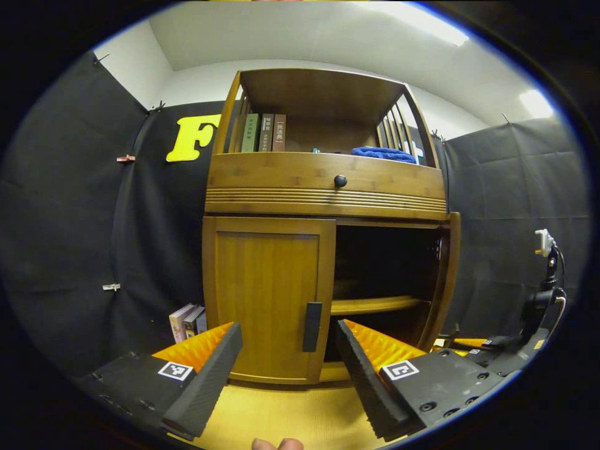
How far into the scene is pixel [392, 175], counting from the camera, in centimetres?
41.0 cm
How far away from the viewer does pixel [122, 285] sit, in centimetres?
66.8 cm
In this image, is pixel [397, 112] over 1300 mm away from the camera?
No
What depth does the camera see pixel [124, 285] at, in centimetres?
67.6 cm
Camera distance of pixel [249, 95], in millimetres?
621 mm
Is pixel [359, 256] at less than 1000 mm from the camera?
Yes
